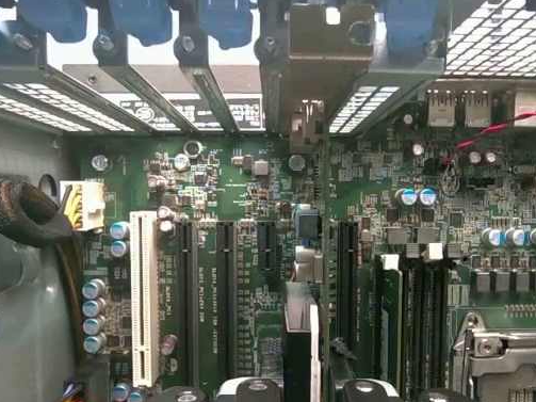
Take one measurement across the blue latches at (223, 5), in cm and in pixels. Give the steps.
Physical size ≈ 1.1 cm
Opposite edges: (199, 5), (249, 5)
Size in the image = 249 − 199 = 50 px
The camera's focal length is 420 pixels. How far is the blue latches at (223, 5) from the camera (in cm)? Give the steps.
Depth = focal length × physical size ÷ size in the image = 420 × 1.1 ÷ 50 = 9.2 cm
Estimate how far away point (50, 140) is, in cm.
19.8
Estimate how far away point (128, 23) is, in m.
0.09
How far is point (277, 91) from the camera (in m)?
0.13
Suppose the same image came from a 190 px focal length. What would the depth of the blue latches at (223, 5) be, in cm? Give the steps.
Depth = focal length × physical size ÷ size in the image = 190 × 1.1 ÷ 50 = 4.2 cm
